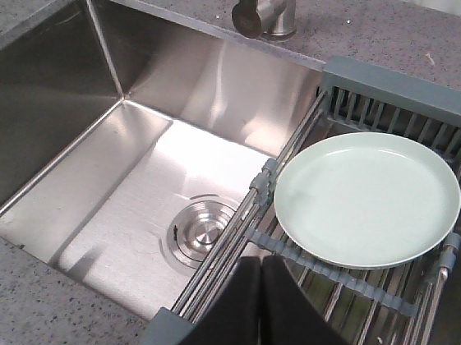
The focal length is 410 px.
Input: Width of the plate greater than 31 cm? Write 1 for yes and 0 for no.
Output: 0
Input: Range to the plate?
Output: Looks like 43.4 cm.
